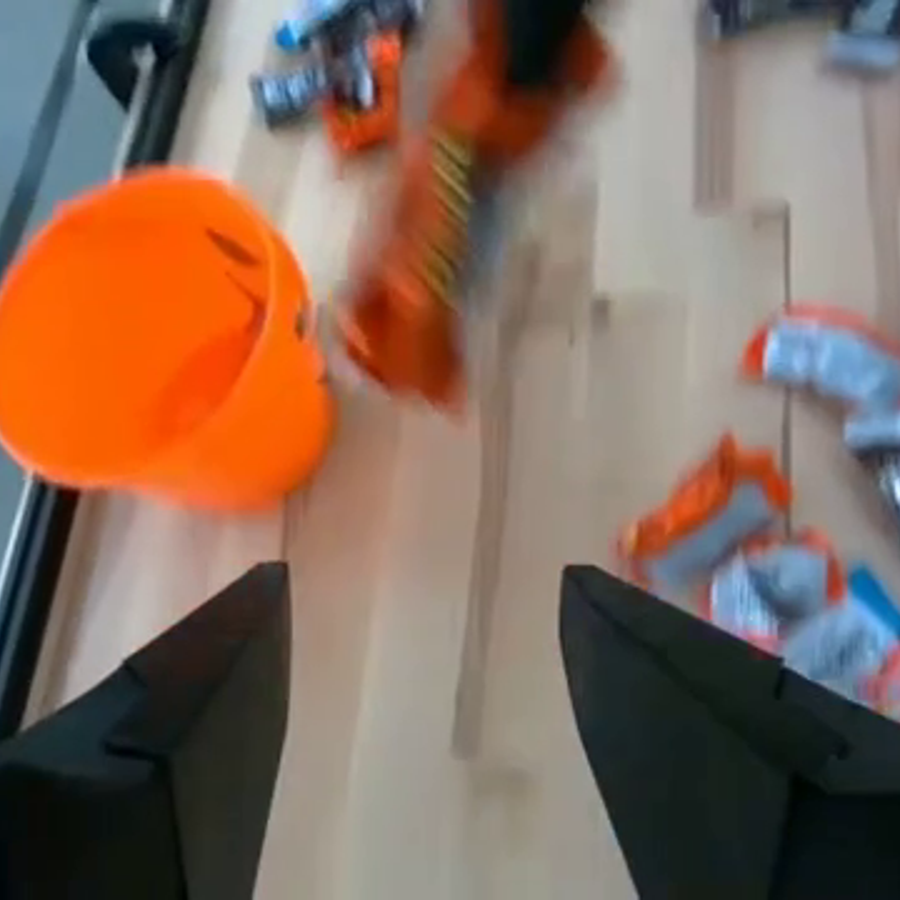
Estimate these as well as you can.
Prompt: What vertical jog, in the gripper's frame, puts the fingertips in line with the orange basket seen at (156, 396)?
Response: 6.7 centimetres down

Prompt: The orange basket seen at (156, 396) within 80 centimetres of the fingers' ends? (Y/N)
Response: Y

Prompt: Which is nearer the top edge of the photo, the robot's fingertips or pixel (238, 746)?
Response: the robot's fingertips

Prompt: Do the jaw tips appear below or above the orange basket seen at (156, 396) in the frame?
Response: below

